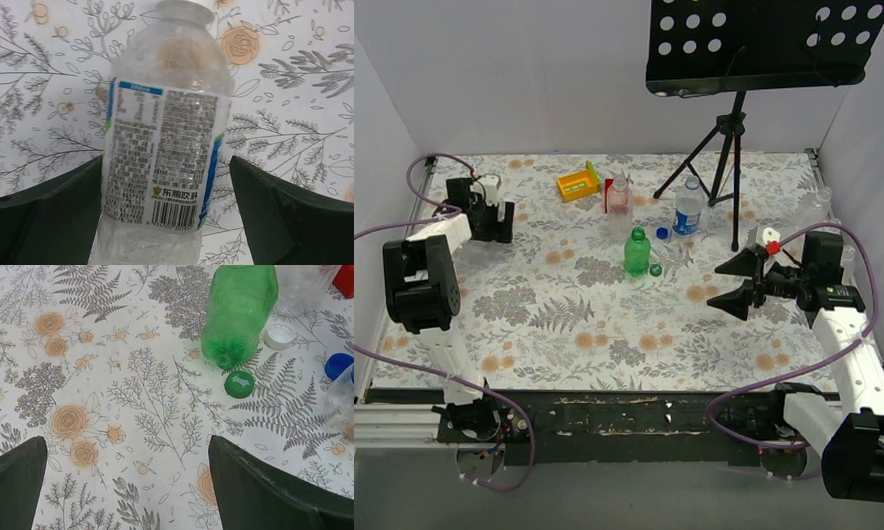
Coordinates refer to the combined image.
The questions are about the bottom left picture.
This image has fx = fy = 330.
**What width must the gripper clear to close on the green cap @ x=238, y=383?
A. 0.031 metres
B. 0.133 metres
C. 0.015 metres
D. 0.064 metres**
A.

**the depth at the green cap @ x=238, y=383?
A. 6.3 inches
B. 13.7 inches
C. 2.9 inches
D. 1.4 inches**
B.

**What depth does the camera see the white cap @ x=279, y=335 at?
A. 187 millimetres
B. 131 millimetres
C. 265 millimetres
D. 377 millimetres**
D.

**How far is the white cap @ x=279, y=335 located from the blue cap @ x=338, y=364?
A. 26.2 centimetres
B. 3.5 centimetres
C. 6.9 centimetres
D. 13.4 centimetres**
C.

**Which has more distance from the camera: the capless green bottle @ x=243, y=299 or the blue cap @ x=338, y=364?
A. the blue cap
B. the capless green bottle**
A.

